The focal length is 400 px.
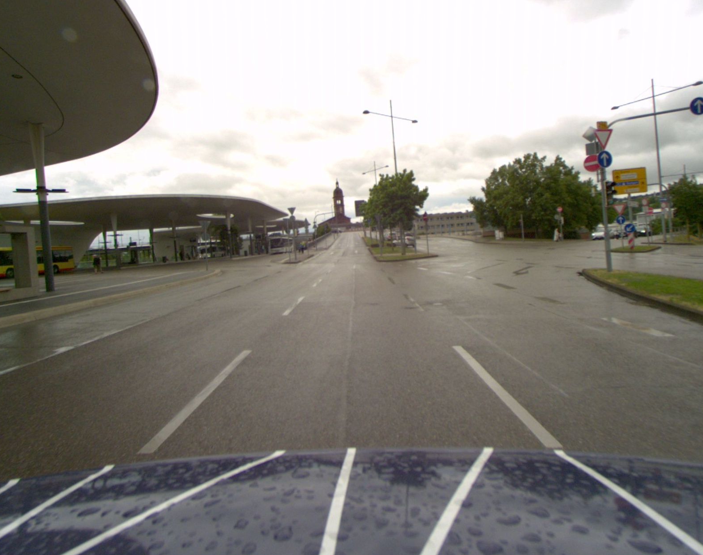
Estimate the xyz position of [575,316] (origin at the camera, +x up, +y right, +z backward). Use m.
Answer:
(-0.78, 4.56, -8.32)

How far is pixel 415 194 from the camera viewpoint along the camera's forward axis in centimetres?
3156

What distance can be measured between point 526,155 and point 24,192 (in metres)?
56.8

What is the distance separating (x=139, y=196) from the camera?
42.0 m

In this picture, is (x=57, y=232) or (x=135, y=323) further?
(x=57, y=232)

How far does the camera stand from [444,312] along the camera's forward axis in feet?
30.6

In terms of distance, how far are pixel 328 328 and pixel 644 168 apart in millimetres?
28594

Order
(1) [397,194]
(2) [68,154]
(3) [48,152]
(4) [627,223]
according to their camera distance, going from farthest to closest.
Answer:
(1) [397,194]
(4) [627,223]
(2) [68,154]
(3) [48,152]

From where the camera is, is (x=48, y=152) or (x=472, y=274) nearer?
(x=472, y=274)

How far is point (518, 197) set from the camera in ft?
173

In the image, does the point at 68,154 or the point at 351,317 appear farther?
the point at 68,154

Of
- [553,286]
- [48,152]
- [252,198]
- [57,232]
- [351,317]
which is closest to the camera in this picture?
[351,317]

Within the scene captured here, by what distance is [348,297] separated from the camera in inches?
491

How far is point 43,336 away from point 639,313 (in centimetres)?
1230

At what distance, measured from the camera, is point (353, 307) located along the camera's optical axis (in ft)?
34.7

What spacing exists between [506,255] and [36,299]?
26.3 m

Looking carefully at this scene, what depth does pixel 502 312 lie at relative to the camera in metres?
9.04

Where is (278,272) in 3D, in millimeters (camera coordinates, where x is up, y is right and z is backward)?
(355, -4465, -24601)

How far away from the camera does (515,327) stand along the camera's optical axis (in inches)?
298

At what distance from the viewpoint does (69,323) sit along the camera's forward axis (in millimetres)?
9967

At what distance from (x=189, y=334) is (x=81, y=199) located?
4236 cm

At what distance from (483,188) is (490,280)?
53805 mm

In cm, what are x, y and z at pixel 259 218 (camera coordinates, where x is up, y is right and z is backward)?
(1127, -1763, -7612)
